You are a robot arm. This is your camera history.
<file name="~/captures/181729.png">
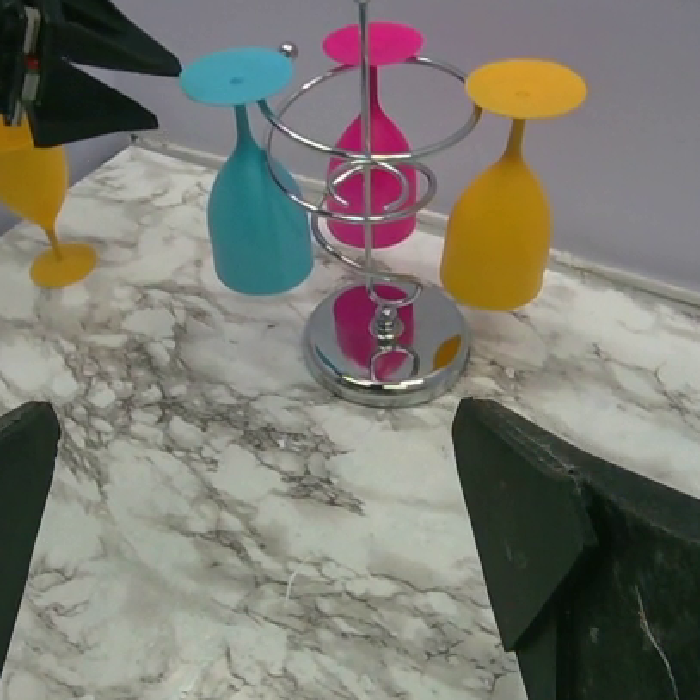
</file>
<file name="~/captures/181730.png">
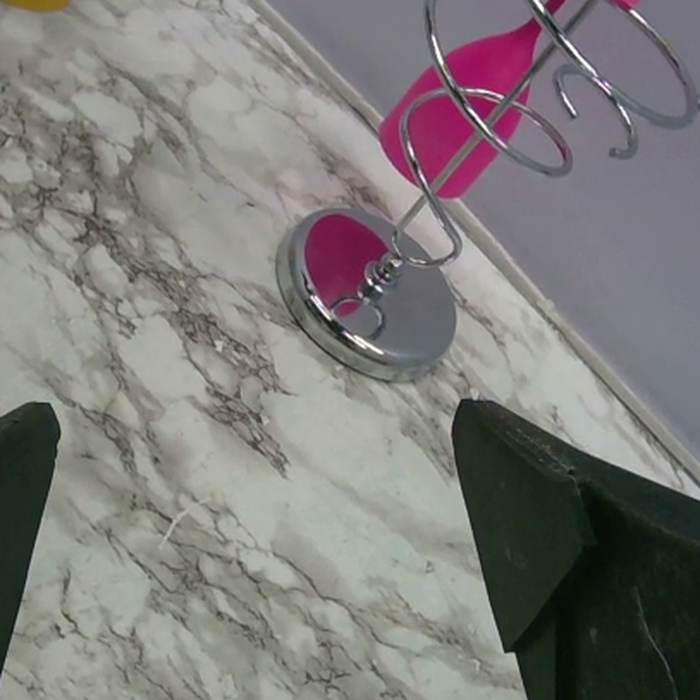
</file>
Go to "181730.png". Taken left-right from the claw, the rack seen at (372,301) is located 0.072 meters right.
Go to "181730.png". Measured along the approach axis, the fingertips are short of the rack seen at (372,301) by 0.240 meters.
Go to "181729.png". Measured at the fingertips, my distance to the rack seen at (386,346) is 0.447 meters.
